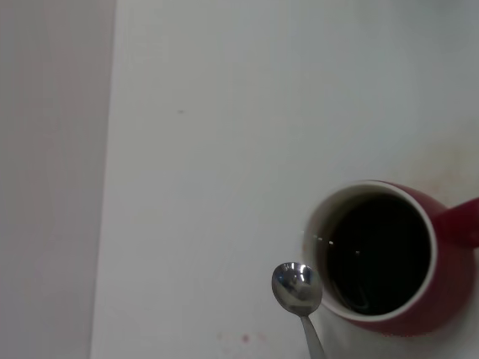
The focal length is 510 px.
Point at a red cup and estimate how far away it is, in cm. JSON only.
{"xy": [456, 228], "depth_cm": 28.9}
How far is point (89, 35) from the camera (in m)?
0.60
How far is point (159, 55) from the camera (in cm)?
58.4
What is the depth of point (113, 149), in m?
0.59
